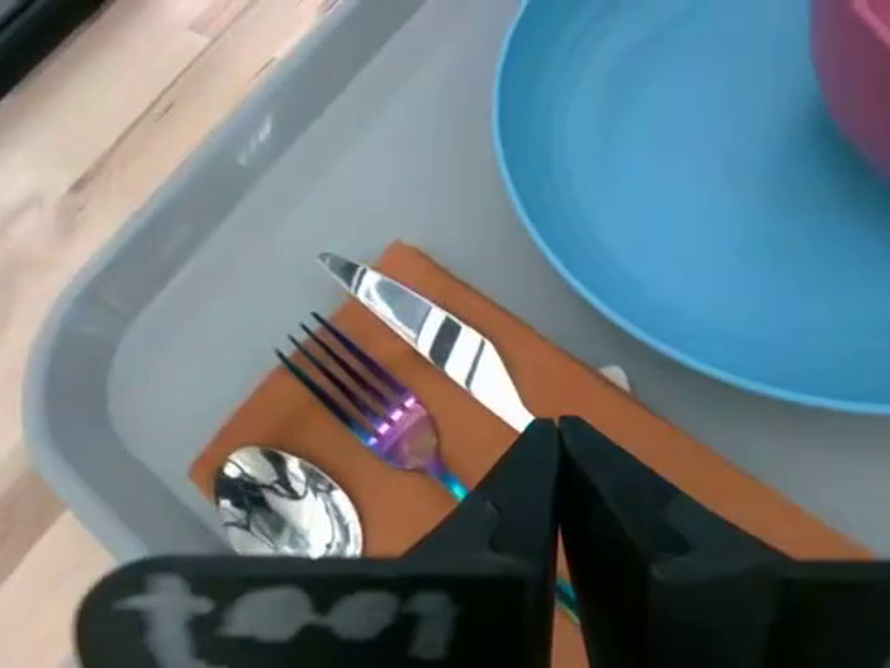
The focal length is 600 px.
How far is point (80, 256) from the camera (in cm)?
29.5
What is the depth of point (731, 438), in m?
0.209
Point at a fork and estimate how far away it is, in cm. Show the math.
Location: (388, 423)
Edge pixels: (356, 437), (404, 386)
Size in the image = √((404 − 356)² + (437 − 386)²) = 70 px
Actual size ≈ 2.5 cm
Depth = focal length × actual size ÷ size in the image = 600 × 2.5 ÷ 70 = 21.4 cm
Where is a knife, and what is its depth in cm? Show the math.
Location: (458, 351)
Edge pixels: (415, 350), (446, 313)
Size in the image = √((446 − 415)² + (350 − 313)²) = 48 px
Actual size ≈ 1.8 cm
Depth = focal length × actual size ÷ size in the image = 600 × 1.8 ÷ 48 = 22.5 cm
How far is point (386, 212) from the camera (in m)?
0.271
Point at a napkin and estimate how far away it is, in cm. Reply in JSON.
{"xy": [282, 420], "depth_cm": 22.6}
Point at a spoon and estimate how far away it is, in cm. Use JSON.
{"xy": [286, 509], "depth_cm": 20.6}
